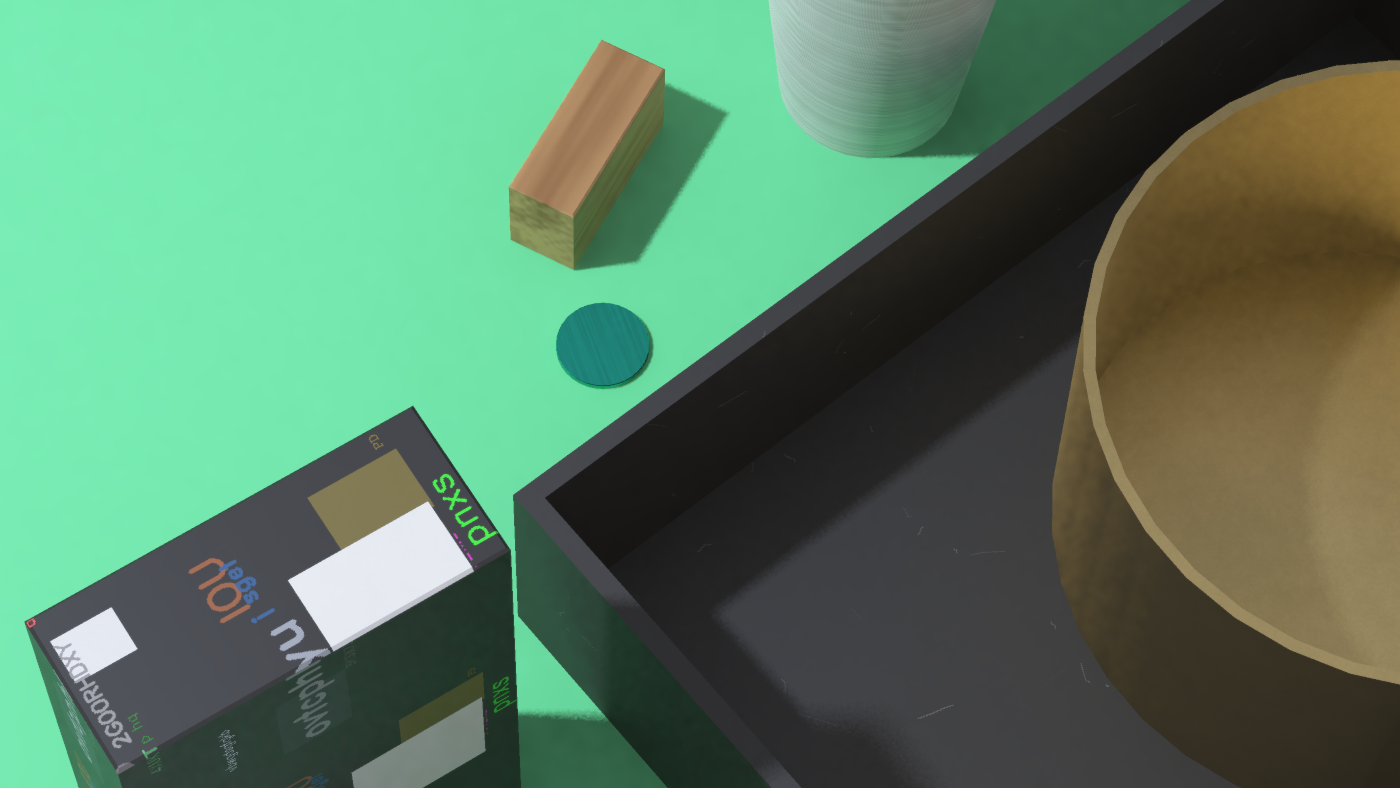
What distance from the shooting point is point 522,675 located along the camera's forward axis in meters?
1.017

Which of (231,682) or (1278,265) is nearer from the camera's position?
(231,682)

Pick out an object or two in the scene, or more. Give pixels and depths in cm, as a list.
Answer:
- coin (602, 345): 105.7 cm

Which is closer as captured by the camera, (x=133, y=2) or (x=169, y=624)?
(x=169, y=624)

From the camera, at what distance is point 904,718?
101.1 centimetres

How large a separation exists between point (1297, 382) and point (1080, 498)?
4.01 inches

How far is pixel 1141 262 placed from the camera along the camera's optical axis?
1015 millimetres

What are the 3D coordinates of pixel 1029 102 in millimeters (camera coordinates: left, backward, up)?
(-91, -1096, 81)

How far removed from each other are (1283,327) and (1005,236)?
0.080m

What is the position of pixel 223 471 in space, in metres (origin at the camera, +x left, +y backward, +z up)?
(0.125, -1.040, -0.020)

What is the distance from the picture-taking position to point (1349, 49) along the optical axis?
3.619 feet

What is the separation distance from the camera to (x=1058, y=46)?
1.104m

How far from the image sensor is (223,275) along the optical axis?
3.497 feet

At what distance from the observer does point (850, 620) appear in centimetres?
102.3

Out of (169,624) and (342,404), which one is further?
(342,404)

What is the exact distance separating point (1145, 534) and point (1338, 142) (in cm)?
14.2

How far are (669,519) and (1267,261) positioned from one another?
179 millimetres

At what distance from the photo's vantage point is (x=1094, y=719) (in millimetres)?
1012
